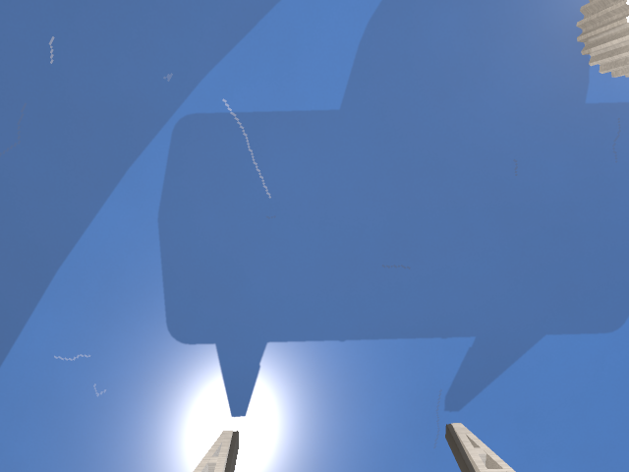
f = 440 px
[request] I need the actual distance from pixel column 514, row 287 to pixel column 411, row 456, not the on-screen one. Report lengths in cm.
[reply] I get 7.4 centimetres.
[request] Say the depth of pixel column 110, row 178. Report lengths in cm.
[reply] Approximately 14.4 centimetres.
[request] What's nearer the camera in this picture, pixel column 188, row 454 or pixel column 310, row 89?
[reply] Pixel column 310, row 89, it seems.
[request] Depth of pixel column 411, row 456 from the viewer (cm)?
[reply] Somewhere near 16.7 centimetres.
[request] Camera distance of pixel column 514, row 287 (cm)?
[reply] Roughly 15.5 centimetres.
[request] Quick one: depth of pixel column 510, row 98 (cm)?
[reply] Roughly 14.3 centimetres.
[request] At what distance from the camera does pixel column 161, row 392 appear (cm)?
[reply] Somewhere near 15.9 centimetres.
